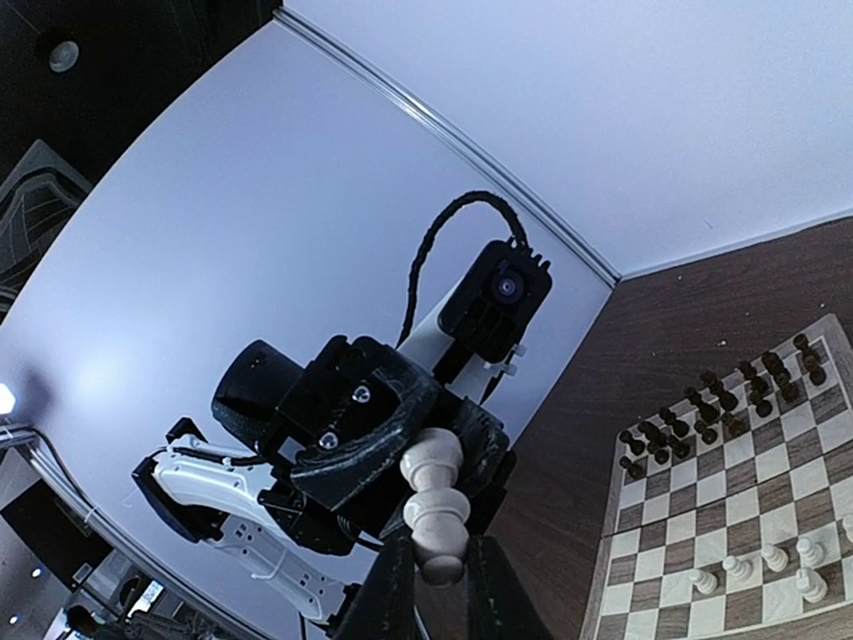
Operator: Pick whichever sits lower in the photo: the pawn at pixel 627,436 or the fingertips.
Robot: the fingertips
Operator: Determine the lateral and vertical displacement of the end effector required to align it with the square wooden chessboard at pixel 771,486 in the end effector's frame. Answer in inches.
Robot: 10.4 inches to the right / 5.7 inches down
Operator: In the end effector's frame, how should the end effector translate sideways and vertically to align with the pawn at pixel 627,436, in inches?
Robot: 8.0 inches to the right / 8.2 inches down
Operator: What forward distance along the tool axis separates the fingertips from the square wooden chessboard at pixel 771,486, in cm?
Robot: 13.2 centimeters
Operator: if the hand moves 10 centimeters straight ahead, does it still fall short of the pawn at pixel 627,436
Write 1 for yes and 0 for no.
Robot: 1
